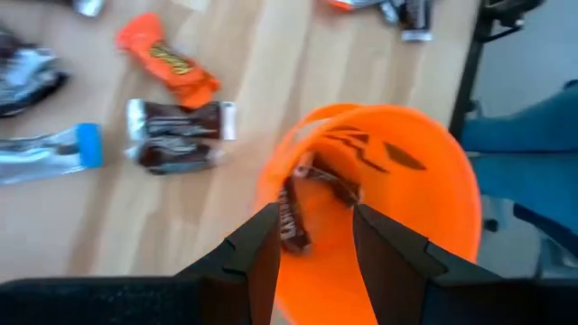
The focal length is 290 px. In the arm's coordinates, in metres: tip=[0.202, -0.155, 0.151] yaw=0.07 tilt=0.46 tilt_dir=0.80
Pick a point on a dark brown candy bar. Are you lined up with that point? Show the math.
Dark brown candy bar: pixel (295, 240)
Going straight down, the gripper lands at: (241, 179)
Error right in the picture ~ 0.045 m
Error up in the picture ~ -0.056 m
Picture right, in the arm's axes = (cos(yaw), sin(yaw)) = (cos(0.07), sin(0.07)) = (0.998, 0.070)
Picture up, in the arm's axes = (-sin(yaw), cos(yaw)) = (-0.070, 0.998)
Move = error right * picture right + error up * picture up = 0.045 * (0.998, 0.070) + (-0.056) * (-0.070, 0.998) = (0.049, -0.053) m
Goal = tip + move = (0.202, -0.155) + (0.049, -0.053) = (0.251, -0.208) m
Length of the move = sqrt(0.049**2 + (-0.053)**2) = 0.072 m
Lined up (within 0.02 m)? 0.072 >= 0.02, so no
